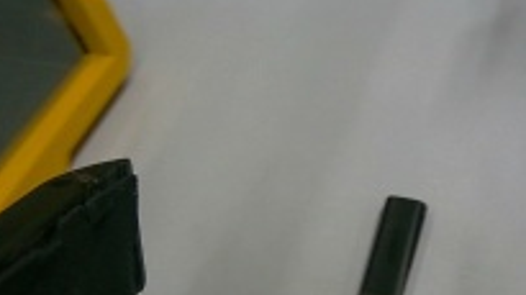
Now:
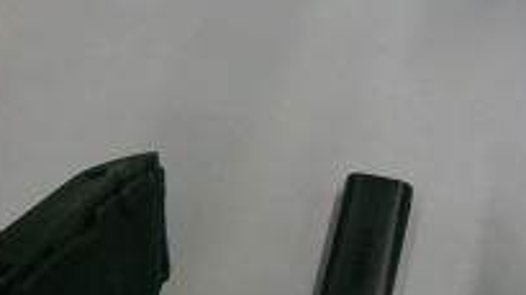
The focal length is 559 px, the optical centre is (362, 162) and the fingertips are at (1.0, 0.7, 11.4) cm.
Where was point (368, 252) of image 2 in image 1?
[396, 243]
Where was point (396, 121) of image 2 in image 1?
[420, 164]
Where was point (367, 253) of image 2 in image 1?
[396, 243]
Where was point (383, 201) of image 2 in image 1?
[408, 213]
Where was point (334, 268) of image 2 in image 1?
[376, 253]
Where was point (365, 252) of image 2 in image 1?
[395, 243]
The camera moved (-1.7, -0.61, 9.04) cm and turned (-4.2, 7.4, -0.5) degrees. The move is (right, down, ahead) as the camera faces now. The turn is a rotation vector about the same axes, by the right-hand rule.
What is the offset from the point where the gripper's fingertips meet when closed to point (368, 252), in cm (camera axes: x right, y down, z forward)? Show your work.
Same point in image 1: (396, 243)
Lens distortion: small
Corrected for the turn = (396, 243) rotated by (4.2, -7.4, 0.5) degrees = (323, 201)
Parallax in y = 201 − 252 = -51 px
Pixels from centre = 201 − 162 = 39 px
Depth = (focal length × move down − pixels from centre × move ahead) ÷ parallax = (559 × (-0.61) − 39 × 9.04) ÷ (-51) = (-340.99 − 352.56) ÷ (-51) = -693.55 ÷ (-51) = 13.6 cm
Right of the camera = (x − centre x) × depth ÷ focal length = (368 − 362) × 13.6 ÷ 559 = 0.1 cm
Down from the camera = (y − centre y) × depth ÷ focal length = (252 − 162) × 13.6 ÷ 559 = 2.2 cm
Offset = (right, down, depth) − fingertips = (0.1, 2.2, 13.6) − (1.0, 0.7, 11.4) = (-0.9, 1.5, 2.2) cm
If I closed now, would that point be between the fingertips? no
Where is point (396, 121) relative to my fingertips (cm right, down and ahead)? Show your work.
Same point in image 1: (420, 164)
Lens distortion: small
Corrected for the turn = (420, 164) rotated by (4.2, -7.4, 0.5) degrees = (348, 123)
Parallax in x = 348 − 396 = -48 px
Pixels from centre = 348 − 362 = -14 px
Depth = (focal length × move right − pixels from centre × move ahead) ÷ parallax = (559 × (-1.7) − (-14) × 9.04) ÷ (-48) = (-950.3 − (-126.56)) ÷ (-48) = -823.74 ÷ (-48) = 17.2 cm
Right of the camera = (x − centre x) × depth ÷ focal length = (396 − 362) × 17.2 ÷ 559 = 1.0 cm
Down from the camera = (y − centre y) × depth ÷ focal length = (121 − 162) × 17.2 ÷ 559 = -1.3 cm
Offset = (right, down, depth) − fingertips = (1.0, -1.3, 17.2) − (1.0, 0.7, 11.4) = (0.0, -2.0, 5.8) cm
If I closed now, would that point be between the fingertips? no
